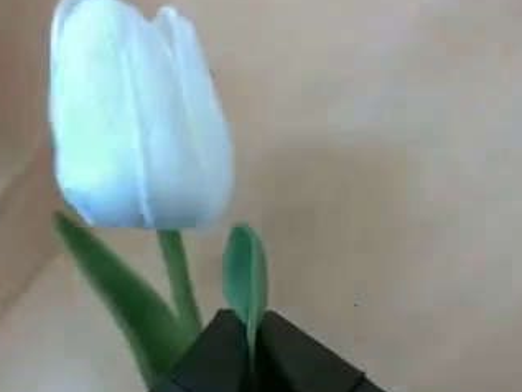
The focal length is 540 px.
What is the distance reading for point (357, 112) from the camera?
0.489ft

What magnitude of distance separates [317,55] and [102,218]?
0.252 ft

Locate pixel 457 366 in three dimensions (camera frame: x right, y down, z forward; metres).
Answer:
(0.060, 0.053, 0.168)

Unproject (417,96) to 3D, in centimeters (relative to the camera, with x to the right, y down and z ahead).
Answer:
(4.1, -2.6, 15.1)

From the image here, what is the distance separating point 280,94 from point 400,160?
0.126ft

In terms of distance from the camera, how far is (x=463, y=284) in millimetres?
163

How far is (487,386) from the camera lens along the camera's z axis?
0.171 metres

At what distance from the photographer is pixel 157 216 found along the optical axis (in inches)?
3.80

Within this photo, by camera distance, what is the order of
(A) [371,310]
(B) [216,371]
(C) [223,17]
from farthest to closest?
1. (A) [371,310]
2. (C) [223,17]
3. (B) [216,371]

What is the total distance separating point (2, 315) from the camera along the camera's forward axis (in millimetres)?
141

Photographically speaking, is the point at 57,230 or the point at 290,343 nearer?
the point at 290,343

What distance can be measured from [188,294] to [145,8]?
77 mm

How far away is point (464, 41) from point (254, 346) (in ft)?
0.345

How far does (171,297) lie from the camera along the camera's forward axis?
15.0cm

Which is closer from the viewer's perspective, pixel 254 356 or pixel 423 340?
pixel 254 356

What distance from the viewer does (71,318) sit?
5.70 inches

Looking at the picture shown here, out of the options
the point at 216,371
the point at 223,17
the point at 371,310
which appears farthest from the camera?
the point at 371,310

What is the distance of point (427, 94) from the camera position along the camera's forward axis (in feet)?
0.497

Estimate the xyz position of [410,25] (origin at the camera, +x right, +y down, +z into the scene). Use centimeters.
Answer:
(3.8, -4.4, 14.8)

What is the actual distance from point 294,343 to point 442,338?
0.307ft

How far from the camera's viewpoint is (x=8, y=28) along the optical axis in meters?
0.130

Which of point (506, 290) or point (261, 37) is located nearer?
point (261, 37)

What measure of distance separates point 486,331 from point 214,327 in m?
0.107
